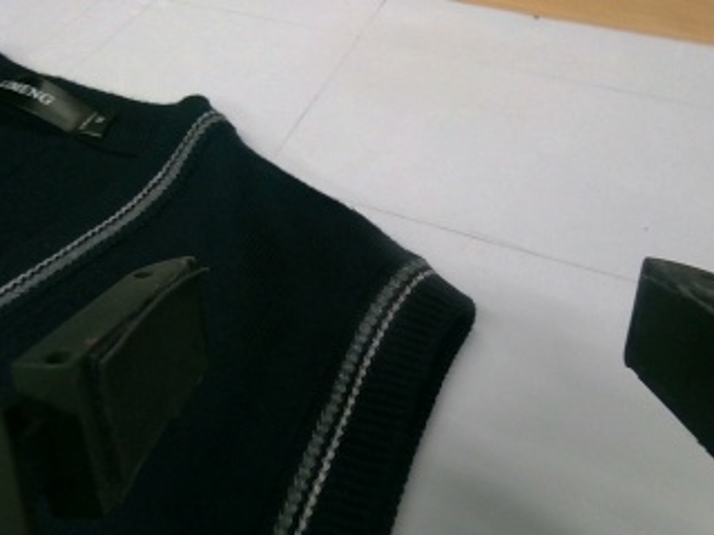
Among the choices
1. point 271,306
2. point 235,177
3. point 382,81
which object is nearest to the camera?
point 271,306

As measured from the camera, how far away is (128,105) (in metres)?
0.211

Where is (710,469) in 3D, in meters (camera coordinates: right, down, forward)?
(0.096, 0.055, 0.126)

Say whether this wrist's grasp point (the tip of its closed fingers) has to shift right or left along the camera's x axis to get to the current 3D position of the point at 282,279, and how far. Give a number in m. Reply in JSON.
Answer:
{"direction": "left", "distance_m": 0.037}

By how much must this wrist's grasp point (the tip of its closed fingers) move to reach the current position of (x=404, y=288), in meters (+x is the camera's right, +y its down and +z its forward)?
(0.002, 0.000, 0.039)

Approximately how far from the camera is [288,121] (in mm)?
209

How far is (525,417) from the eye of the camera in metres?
0.136

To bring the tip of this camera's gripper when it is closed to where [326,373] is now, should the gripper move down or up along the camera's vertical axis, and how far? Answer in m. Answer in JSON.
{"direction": "down", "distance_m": 0.024}

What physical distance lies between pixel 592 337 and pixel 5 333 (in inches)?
7.07

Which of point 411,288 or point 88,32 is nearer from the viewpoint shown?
point 411,288

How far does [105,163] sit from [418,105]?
130mm

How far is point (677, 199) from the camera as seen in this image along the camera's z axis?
0.583 ft

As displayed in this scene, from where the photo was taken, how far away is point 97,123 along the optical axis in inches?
8.01

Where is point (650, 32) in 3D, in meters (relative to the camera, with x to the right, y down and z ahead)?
(0.160, -0.129, 0.256)

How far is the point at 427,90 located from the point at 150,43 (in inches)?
5.54

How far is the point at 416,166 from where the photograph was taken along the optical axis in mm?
192

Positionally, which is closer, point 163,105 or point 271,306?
point 271,306

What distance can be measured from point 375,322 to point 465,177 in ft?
0.249

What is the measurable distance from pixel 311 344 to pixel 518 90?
0.501 feet

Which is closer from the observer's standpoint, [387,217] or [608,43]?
[387,217]

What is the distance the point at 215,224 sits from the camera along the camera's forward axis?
0.562 ft

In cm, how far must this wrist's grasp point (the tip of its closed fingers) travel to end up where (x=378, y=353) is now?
3.5

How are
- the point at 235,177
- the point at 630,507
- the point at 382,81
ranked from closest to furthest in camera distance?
the point at 630,507 → the point at 235,177 → the point at 382,81

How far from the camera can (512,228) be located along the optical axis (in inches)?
6.82

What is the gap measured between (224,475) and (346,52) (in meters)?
0.195

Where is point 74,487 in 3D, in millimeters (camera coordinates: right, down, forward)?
(-37, 29, 64)

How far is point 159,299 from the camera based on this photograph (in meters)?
0.082
